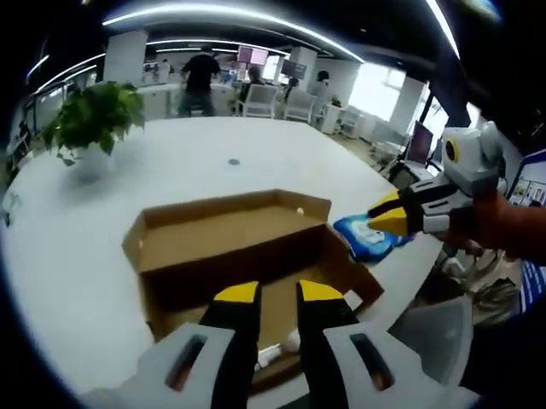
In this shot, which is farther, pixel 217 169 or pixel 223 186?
pixel 217 169

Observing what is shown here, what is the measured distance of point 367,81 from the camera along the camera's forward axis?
12.785 feet

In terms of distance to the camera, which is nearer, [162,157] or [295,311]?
[295,311]

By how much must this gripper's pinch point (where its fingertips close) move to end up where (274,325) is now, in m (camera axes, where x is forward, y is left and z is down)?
(0.096, 0.006, 0.131)

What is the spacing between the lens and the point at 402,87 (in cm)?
317.1

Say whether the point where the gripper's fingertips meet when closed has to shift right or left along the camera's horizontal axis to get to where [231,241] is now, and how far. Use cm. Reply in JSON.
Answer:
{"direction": "left", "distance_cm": 6.4}

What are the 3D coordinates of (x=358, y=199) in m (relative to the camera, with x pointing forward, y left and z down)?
(0.564, -0.264, -0.011)

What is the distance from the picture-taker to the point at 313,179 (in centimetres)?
59.2

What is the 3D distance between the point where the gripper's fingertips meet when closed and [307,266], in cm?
21.5

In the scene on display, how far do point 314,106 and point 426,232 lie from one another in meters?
3.476

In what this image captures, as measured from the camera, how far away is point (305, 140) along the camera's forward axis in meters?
0.915

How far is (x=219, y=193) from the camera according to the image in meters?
0.428

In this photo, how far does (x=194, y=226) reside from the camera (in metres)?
0.295

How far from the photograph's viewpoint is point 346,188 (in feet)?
1.969

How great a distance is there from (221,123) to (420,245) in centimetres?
103.1

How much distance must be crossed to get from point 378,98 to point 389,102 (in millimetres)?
355

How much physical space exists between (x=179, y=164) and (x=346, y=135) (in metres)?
4.741

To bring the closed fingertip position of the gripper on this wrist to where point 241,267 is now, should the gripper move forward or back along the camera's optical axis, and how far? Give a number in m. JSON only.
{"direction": "forward", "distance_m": 0.120}

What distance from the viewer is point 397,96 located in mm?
3389

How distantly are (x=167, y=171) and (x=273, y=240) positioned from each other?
40.0 cm

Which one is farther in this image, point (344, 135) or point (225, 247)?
point (344, 135)

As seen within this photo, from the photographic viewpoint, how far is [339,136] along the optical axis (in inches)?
163.53

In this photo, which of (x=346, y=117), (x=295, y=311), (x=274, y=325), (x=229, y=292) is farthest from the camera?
(x=346, y=117)

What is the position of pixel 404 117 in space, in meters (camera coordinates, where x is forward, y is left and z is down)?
(3.404, -3.201, -2.200)

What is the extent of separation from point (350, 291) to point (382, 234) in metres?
0.233

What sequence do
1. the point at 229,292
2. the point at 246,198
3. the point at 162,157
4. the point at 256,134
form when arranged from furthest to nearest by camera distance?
the point at 256,134 > the point at 162,157 > the point at 246,198 > the point at 229,292

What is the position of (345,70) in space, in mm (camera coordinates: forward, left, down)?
(4258, -2083, -4186)
